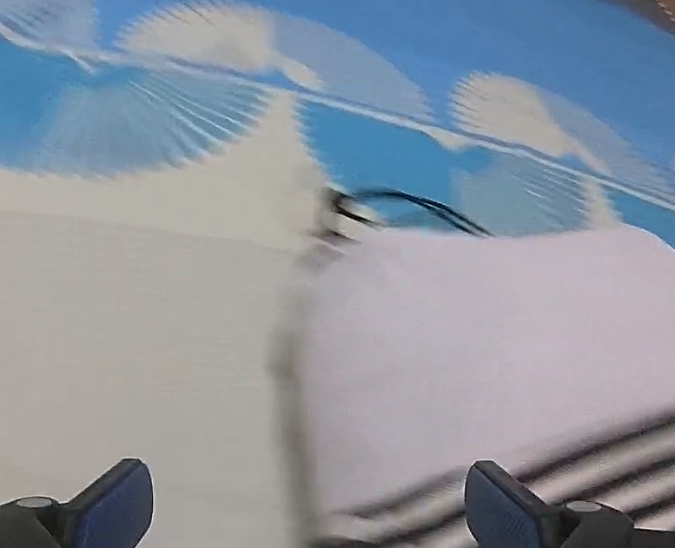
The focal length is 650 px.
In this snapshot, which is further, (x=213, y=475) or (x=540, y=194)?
(x=540, y=194)

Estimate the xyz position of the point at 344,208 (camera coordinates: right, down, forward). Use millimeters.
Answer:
(5, -42, 417)

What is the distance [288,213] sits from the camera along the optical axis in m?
0.397

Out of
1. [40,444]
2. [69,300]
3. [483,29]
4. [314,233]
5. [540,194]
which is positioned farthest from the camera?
[483,29]

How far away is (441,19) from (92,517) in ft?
2.366

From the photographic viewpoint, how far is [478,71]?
25.12 inches

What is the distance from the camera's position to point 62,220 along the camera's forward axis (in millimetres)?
337

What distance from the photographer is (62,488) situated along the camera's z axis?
0.786 ft

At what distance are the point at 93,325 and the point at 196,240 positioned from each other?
0.083m

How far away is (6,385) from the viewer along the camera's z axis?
10.29 inches

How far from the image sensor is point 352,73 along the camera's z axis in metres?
0.550

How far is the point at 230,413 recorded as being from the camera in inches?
11.40

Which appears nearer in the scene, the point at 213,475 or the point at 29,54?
the point at 213,475

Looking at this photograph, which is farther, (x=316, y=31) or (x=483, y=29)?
(x=483, y=29)

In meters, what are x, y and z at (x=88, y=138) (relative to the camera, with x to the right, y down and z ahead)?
(-0.160, -0.090, 0.388)

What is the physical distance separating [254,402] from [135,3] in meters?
0.410

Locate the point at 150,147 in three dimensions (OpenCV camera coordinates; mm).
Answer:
(-121, -84, 401)

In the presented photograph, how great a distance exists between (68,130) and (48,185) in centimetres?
5.6

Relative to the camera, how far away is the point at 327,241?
1.273ft

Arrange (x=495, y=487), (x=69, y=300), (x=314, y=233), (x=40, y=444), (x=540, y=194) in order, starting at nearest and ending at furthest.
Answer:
(x=495, y=487) → (x=40, y=444) → (x=69, y=300) → (x=314, y=233) → (x=540, y=194)

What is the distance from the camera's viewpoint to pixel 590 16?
957mm

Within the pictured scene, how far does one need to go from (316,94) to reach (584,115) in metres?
0.328

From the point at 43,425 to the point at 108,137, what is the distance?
211 millimetres
